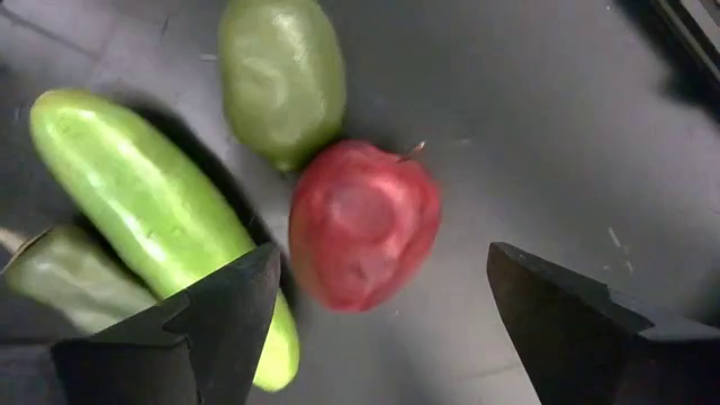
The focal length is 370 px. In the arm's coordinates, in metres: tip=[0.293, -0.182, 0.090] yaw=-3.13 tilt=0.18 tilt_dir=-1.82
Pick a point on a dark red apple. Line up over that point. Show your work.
Dark red apple: pixel (362, 223)
Where the gripper would land: (379, 225)
Gap right in the picture ≈ -0.007 m
Gap up in the picture ≈ 0.001 m
Picture right, in the arm's axes = (cos(yaw), sin(yaw)) = (cos(-3.13), sin(-3.13)) = (-1.000, -0.012)
Picture up, in the arm's axes = (-sin(yaw), cos(yaw)) = (0.012, -1.000)
Move = gap right · picture right + gap up · picture up = -0.007 · (-1.000, -0.012) + 0.001 · (0.012, -1.000) = (0.007, -0.001) m
Target = tip + move = (0.293, -0.182) + (0.007, -0.001) = (0.300, -0.183) m
Distance to move = √(0.007² + (-0.001)²) = 0.007 m
Lined up before moving (within 0.02 m)? 0.007 < 0.02, so yes
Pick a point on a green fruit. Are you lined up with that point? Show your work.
Green fruit: pixel (281, 73)
Where the gripper would land: (379, 225)
Gap right in the picture ≈ -0.039 m
Gap up in the picture ≈ 0.060 m
Picture right, in the arm's axes = (cos(yaw), sin(yaw)) = (cos(-3.13), sin(-3.13)) = (-1.000, -0.012)
Picture up, in the arm's axes = (-sin(yaw), cos(yaw)) = (0.012, -1.000)
Move = gap right · picture right + gap up · picture up = -0.039 · (-1.000, -0.012) + 0.060 · (0.012, -1.000) = (0.040, -0.060) m
Target = tip + move = (0.293, -0.182) + (0.040, -0.060) = (0.333, -0.242) m
Distance to move = √(0.040² + (-0.060)²) = 0.072 m
Lined up (within 0.02 m)? 0.072 ≥ 0.02, so no
